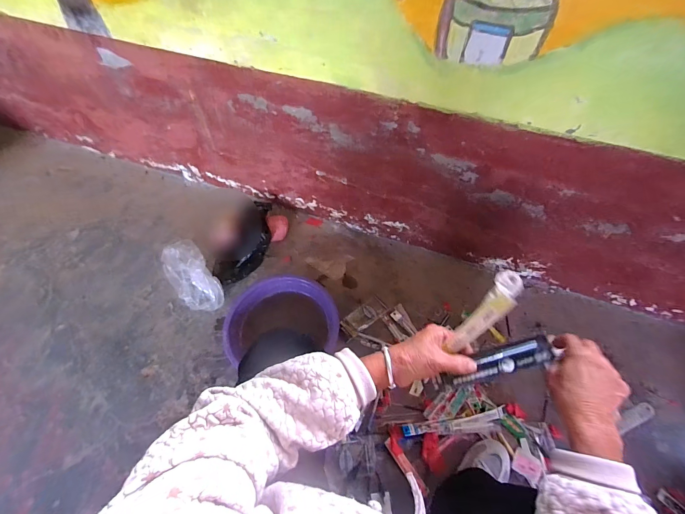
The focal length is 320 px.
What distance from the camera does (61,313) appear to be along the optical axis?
0.944 metres

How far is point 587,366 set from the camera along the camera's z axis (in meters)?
0.367

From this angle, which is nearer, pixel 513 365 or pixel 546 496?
pixel 546 496

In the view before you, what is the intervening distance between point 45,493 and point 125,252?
64.6 centimetres

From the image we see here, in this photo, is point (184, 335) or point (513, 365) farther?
point (184, 335)

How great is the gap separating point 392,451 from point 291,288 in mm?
480

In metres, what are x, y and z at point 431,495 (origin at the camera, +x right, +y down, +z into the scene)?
(0.202, 0.538, 0.717)

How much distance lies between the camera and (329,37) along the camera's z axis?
655 mm

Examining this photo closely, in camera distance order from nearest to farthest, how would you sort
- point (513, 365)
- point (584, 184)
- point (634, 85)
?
1. point (513, 365)
2. point (634, 85)
3. point (584, 184)

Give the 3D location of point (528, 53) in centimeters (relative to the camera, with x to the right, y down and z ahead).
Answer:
(32.4, -35.4, 55.3)

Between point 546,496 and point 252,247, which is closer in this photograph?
point 546,496

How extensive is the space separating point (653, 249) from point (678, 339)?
1.334 feet

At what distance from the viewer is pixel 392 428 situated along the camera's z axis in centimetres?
79.5

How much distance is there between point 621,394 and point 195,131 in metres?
1.170

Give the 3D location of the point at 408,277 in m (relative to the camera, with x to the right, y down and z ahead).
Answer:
(0.215, 0.065, 1.033)

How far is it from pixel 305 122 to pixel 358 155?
163mm

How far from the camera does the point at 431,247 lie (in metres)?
1.069

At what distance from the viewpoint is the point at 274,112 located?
2.793 ft

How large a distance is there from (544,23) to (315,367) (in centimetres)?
63.7

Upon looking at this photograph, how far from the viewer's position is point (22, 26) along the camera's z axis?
3.027 feet

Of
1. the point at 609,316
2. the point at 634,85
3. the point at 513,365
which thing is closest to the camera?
the point at 513,365

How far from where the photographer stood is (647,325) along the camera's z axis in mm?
1000

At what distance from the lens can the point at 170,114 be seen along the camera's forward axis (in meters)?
1.007
